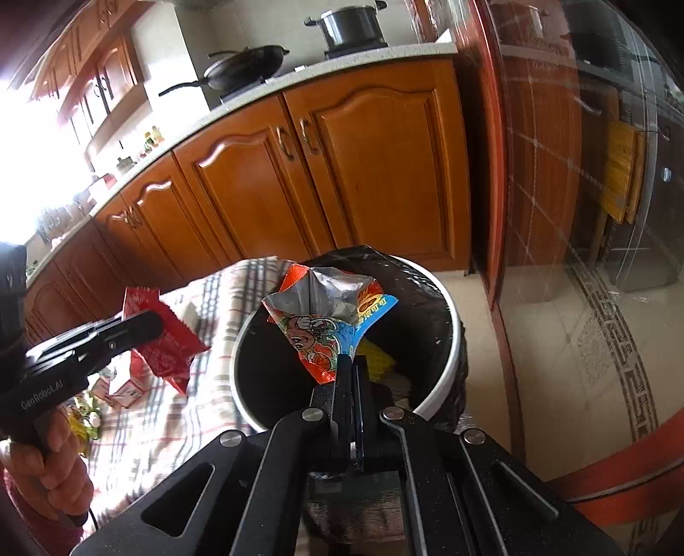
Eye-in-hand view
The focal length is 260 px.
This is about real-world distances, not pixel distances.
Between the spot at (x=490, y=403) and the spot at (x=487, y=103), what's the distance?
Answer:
75.9 cm
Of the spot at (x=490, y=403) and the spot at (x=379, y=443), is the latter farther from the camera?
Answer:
nope
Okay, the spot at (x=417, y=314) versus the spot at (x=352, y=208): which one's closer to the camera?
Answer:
the spot at (x=417, y=314)
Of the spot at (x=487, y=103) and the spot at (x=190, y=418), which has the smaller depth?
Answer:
the spot at (x=190, y=418)
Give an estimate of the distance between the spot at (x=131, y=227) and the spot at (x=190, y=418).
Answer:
125.2 cm
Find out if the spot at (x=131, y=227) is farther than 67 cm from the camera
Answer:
yep
